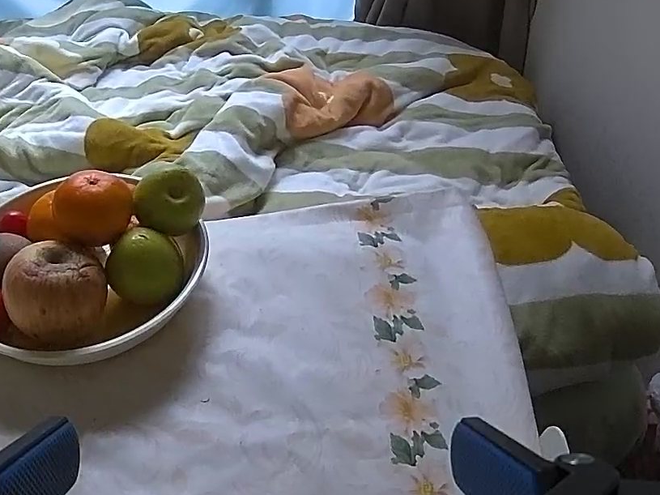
### Suppose the planner mirrors the frame horizontally. Which side, right or left, holds the green apple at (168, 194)?
Right.

### If the orange at (91, 201) is the target, which direction of camera turn would worsen the aim, left or right?
Right.

### Of two statements, 'the green apple is left of the centre' and 'the green apple is right of the centre', which is true, the first or the second?
The first.

